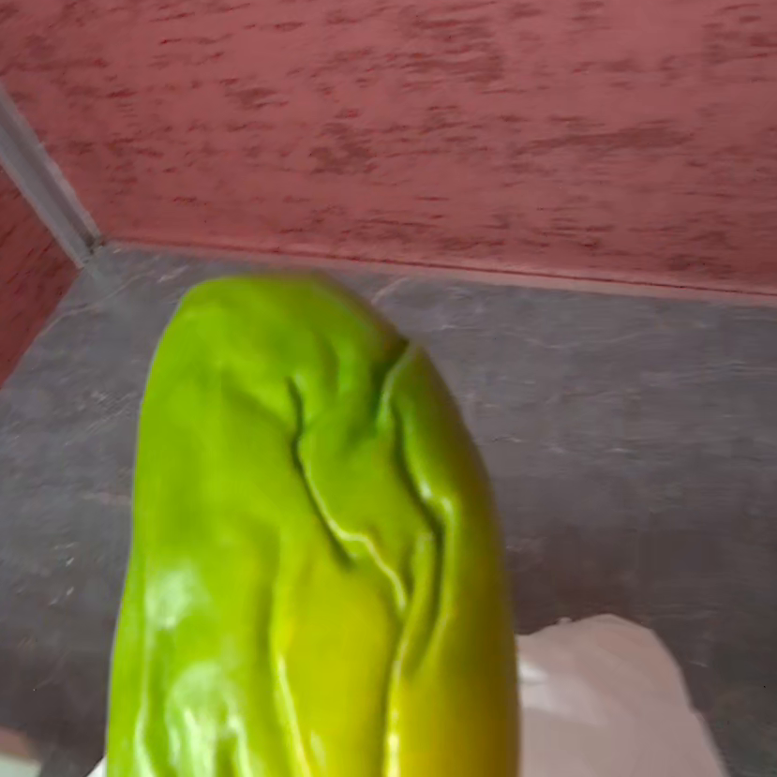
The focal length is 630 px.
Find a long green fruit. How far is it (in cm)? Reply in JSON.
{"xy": [314, 666], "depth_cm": 7.1}
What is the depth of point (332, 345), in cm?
8.5
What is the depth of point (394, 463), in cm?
7.8
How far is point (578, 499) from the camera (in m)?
0.472
